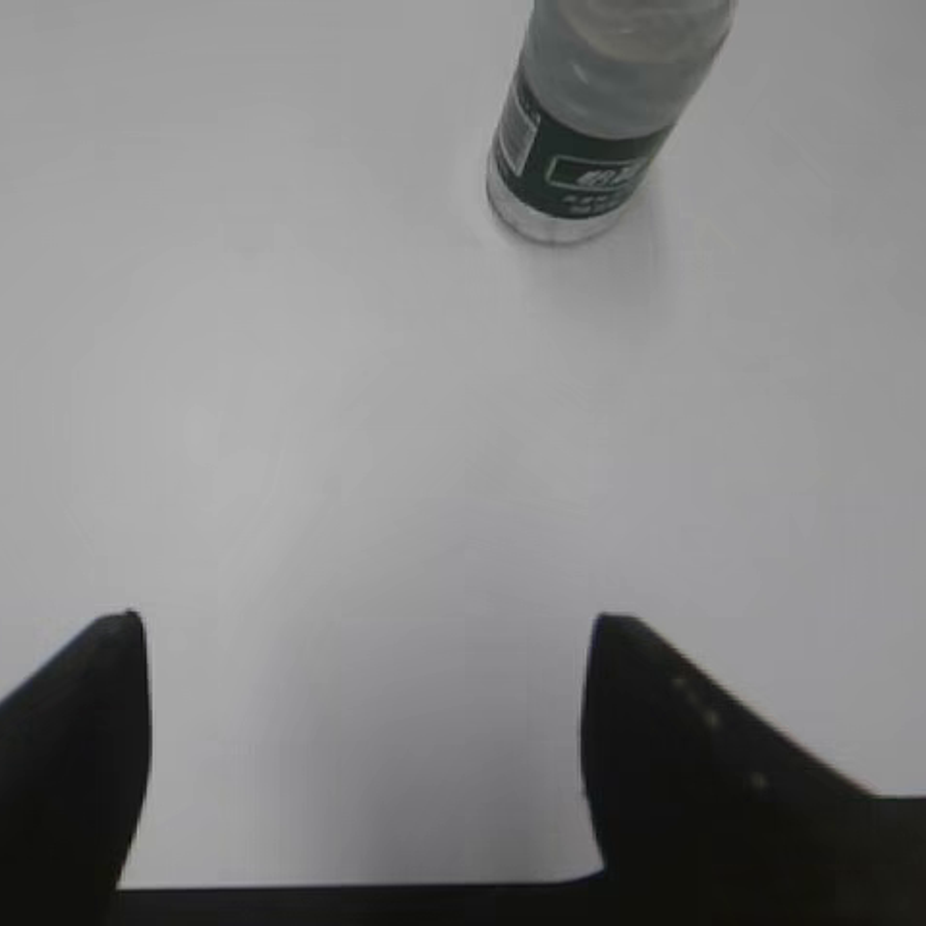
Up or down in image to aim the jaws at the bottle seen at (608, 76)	up
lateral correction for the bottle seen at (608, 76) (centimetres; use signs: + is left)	-7
